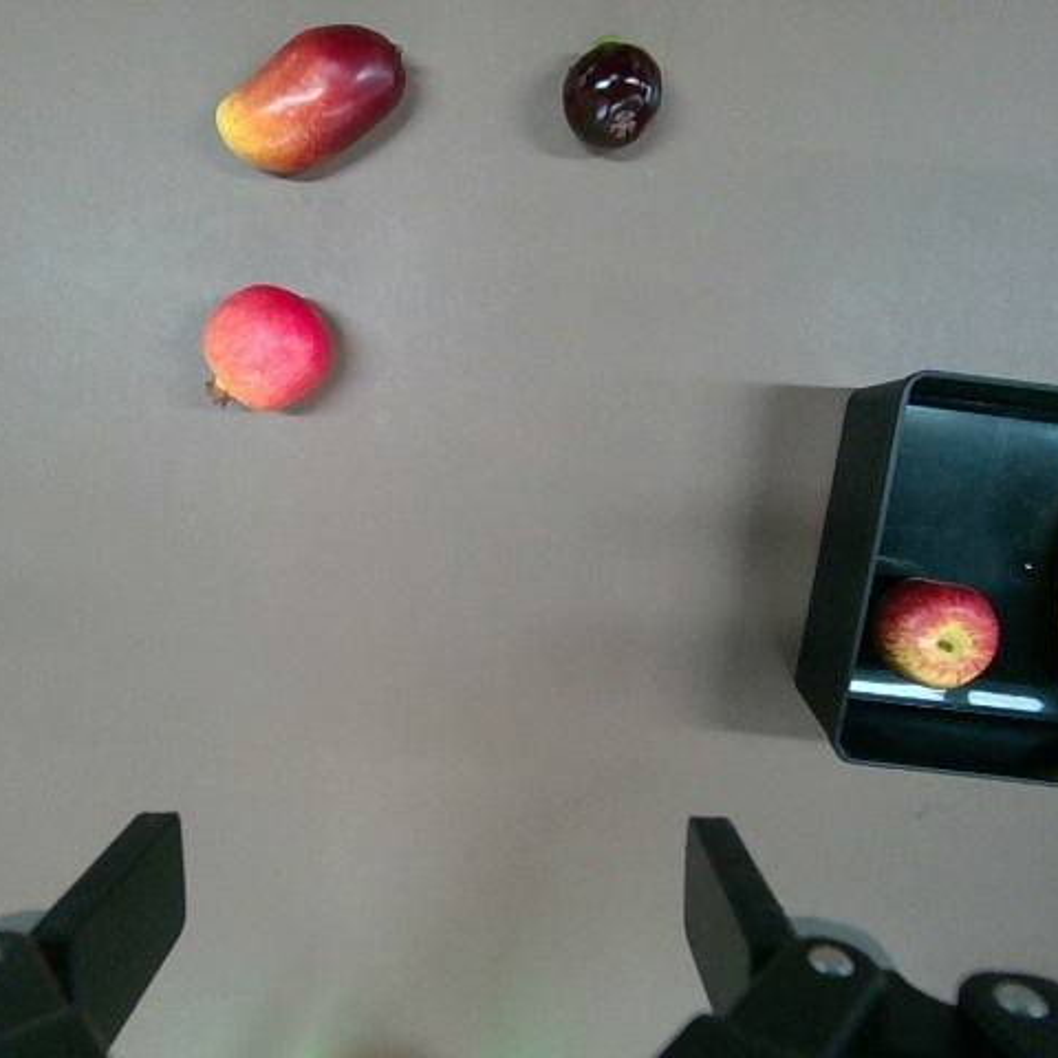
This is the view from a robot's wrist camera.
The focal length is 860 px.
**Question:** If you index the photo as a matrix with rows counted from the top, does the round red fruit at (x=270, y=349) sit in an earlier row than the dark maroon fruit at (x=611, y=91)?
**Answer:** No.

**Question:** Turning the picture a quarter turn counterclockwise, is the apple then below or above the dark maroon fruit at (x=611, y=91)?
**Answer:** Above.

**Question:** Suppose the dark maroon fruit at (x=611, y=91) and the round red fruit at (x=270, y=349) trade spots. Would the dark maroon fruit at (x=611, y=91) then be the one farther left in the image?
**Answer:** Yes.

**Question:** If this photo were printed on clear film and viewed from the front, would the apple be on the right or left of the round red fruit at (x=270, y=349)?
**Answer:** Right.

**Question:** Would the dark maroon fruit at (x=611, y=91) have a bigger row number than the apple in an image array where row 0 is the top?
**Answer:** No.

